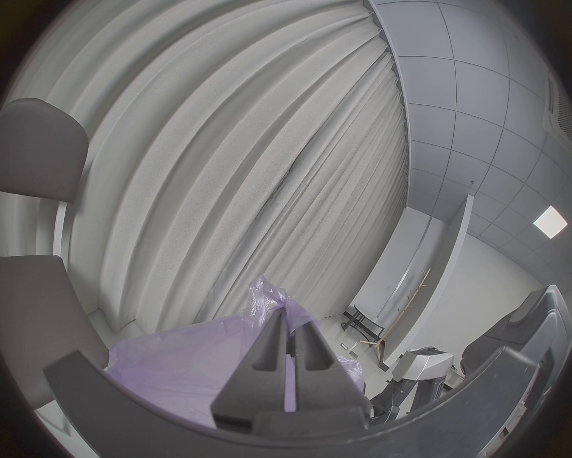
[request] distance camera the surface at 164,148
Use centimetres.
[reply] 39.3 centimeters.
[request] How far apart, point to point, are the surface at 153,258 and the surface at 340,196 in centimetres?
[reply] 119.2 centimeters.
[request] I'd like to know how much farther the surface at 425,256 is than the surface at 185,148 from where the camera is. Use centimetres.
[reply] 215.6 centimeters.
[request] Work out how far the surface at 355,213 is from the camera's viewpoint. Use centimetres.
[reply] 133.9 centimeters.
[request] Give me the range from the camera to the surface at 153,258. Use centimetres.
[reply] 53.1 centimeters.
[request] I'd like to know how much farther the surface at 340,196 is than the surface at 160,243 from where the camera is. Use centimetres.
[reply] 56.7 centimeters.
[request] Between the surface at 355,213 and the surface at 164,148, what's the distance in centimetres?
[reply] 141.0 centimeters.
